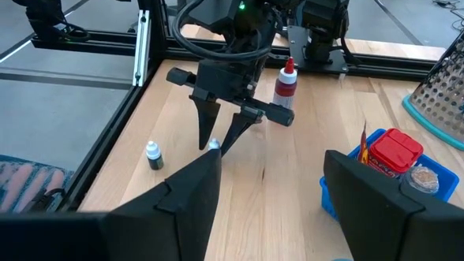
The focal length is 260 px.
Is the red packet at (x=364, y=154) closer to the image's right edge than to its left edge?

yes

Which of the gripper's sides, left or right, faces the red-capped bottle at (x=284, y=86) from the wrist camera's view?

right

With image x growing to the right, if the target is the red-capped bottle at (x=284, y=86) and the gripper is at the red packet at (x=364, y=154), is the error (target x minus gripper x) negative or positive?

negative

